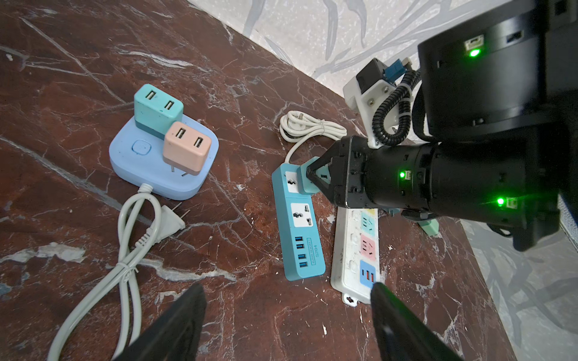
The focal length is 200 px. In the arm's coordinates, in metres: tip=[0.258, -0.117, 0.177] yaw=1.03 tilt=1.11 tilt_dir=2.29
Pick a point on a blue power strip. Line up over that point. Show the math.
Blue power strip: at (303, 262)
Where the gripper would land: (203, 307)
Gap right in the image: about 0.112 m
Gap up in the image: about 0.048 m
Image right, in the arm's axes = (cos(yaw), sin(yaw)) = (cos(1.03), sin(1.03)) = (0.515, 0.857)
Image up, in the arm's axes = (-sin(yaw), cos(yaw)) = (-0.857, 0.515)
Move = gap right * image right + gap up * image up = 0.112 * (0.515, 0.857) + 0.048 * (-0.857, 0.515) = (0.017, 0.121) m
Goal = tip + move = (0.258, -0.117) + (0.017, 0.121) = (0.275, 0.004) m
Length of the move = sqrt(0.017^2 + 0.121^2) = 0.122 m
Lined up before moving (within 0.02 m)? 0.122 >= 0.02, so no
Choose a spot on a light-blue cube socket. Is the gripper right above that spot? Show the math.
Light-blue cube socket: at (135, 149)
Where the gripper would land: (203, 307)
Gap right in the image: about -0.106 m
Gap up in the image: about 0.137 m
Image right, in the arm's axes = (cos(yaw), sin(yaw)) = (cos(1.03), sin(1.03)) = (0.515, 0.857)
Image up, in the arm's axes = (-sin(yaw), cos(yaw)) = (-0.857, 0.515)
Move = gap right * image right + gap up * image up = -0.106 * (0.515, 0.857) + 0.137 * (-0.857, 0.515) = (-0.172, -0.020) m
Goal = tip + move = (0.258, -0.117) + (-0.172, -0.020) = (0.086, -0.137) m
Length of the move = sqrt((-0.172)^2 + (-0.020)^2) = 0.173 m
Lined up (within 0.02 m)? 0.173 >= 0.02, so no
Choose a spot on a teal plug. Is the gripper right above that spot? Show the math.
Teal plug: at (157, 107)
Where the gripper would land: (203, 307)
Gap right in the image: about -0.094 m
Gap up in the image: about 0.162 m
Image right, in the arm's axes = (cos(yaw), sin(yaw)) = (cos(1.03), sin(1.03)) = (0.515, 0.857)
Image up, in the arm's axes = (-sin(yaw), cos(yaw)) = (-0.857, 0.515)
Move = gap right * image right + gap up * image up = -0.094 * (0.515, 0.857) + 0.162 * (-0.857, 0.515) = (-0.187, 0.003) m
Goal = tip + move = (0.258, -0.117) + (-0.187, 0.003) = (0.071, -0.114) m
Length of the move = sqrt((-0.187)^2 + 0.003^2) = 0.187 m
Lined up (within 0.02 m)? 0.187 >= 0.02, so no
